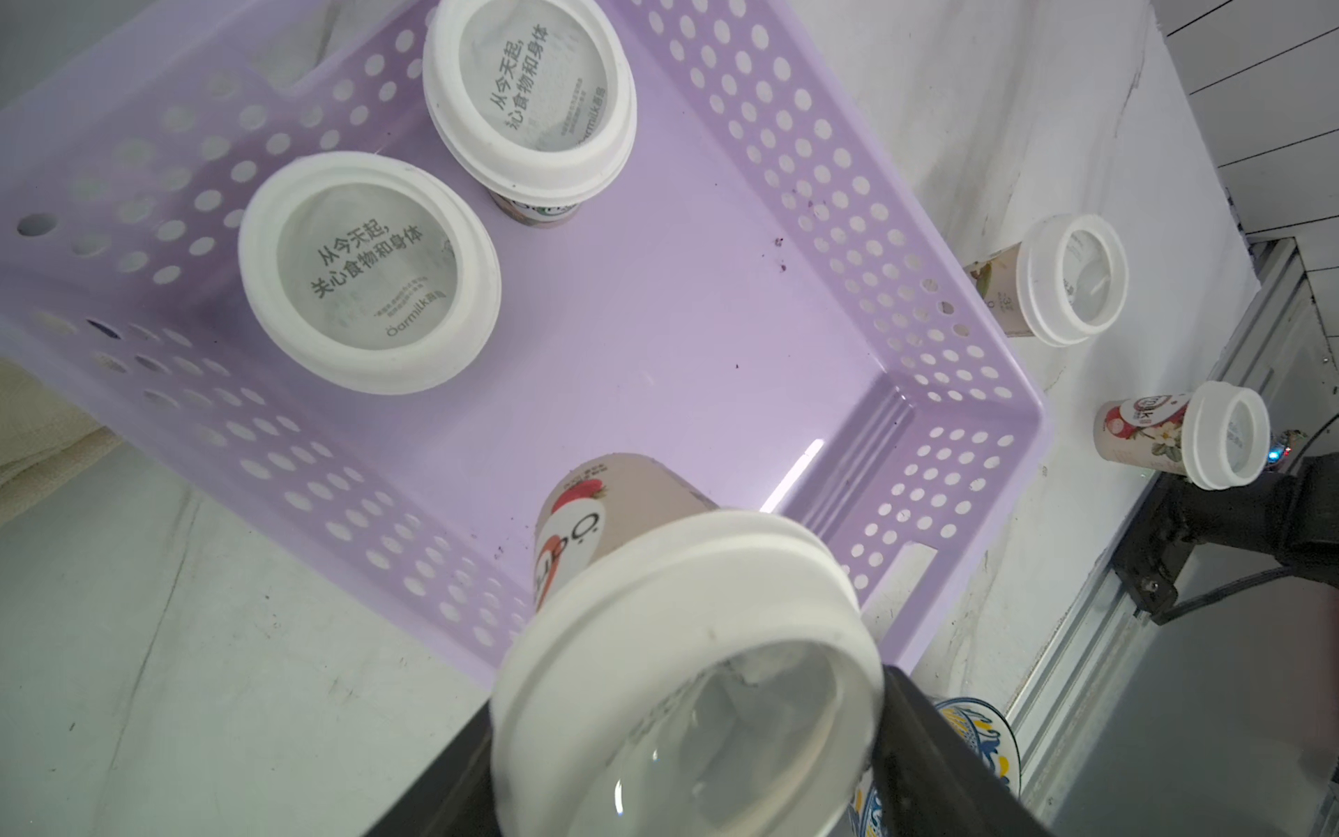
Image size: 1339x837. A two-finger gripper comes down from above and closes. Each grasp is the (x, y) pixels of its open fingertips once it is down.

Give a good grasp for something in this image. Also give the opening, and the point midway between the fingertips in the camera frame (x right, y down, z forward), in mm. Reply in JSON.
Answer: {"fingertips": [[289, 386], [491, 207]], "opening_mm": 90, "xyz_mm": [-105, -43, 167]}

